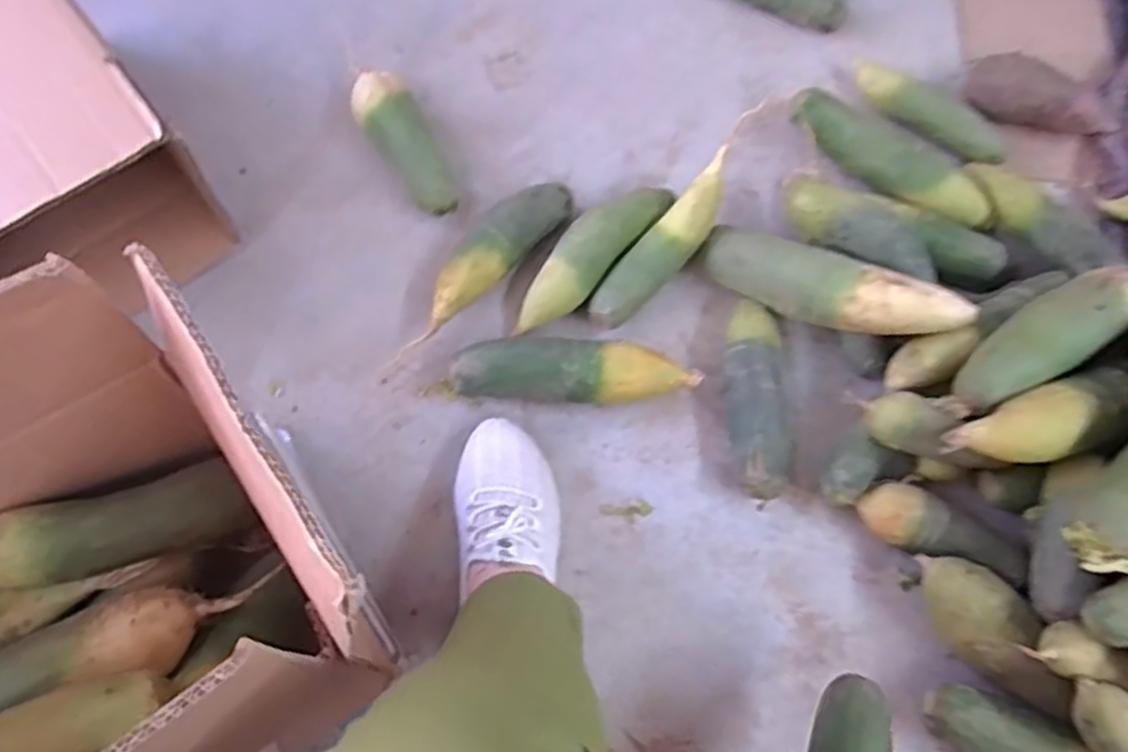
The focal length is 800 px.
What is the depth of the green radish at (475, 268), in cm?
79.7
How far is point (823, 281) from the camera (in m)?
0.722
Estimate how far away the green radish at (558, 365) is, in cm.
75.6
